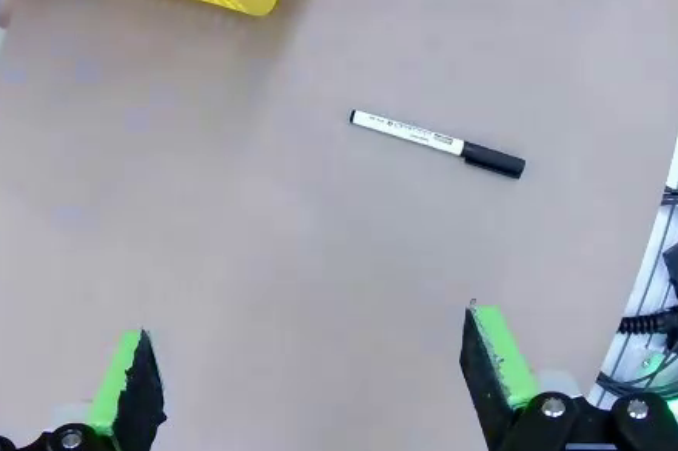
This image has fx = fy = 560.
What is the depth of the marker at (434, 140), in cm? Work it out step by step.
Actual size ≈ 13.8 cm
Edge pixels: (352, 113), (523, 170)
Apparent size = sqrt((523 - 352)^2 + (170 - 113)^2) = 180 px
Distance from the camera = focal length * actual size / apparent size = 560 * 13.8 / 180 = 42.9 cm
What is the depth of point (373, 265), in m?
0.413
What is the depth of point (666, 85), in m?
0.381
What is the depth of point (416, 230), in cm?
41.0
